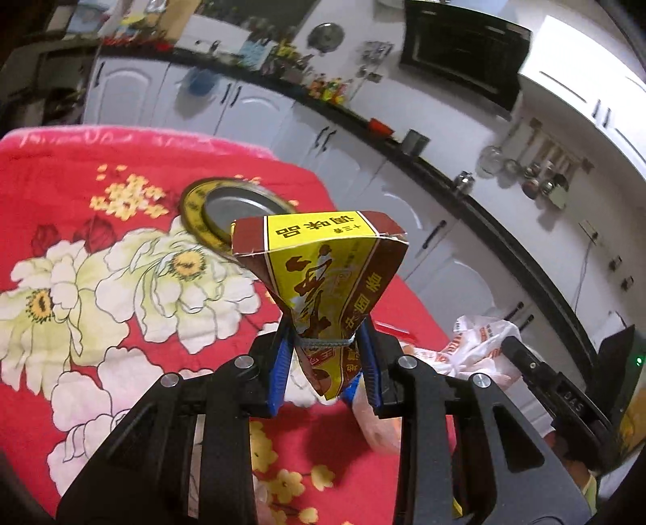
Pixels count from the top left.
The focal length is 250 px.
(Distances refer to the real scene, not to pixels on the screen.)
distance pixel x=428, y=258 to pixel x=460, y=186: 54.3 centimetres.
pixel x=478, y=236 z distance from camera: 69.9 centimetres.
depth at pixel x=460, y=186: 109.1 centimetres.
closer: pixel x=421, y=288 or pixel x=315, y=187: Pixel x=315, y=187.
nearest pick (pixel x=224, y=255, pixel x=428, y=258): Pixel x=224, y=255.
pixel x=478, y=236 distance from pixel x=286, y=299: 81.4 centimetres.
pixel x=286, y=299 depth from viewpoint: 7.9 centimetres.
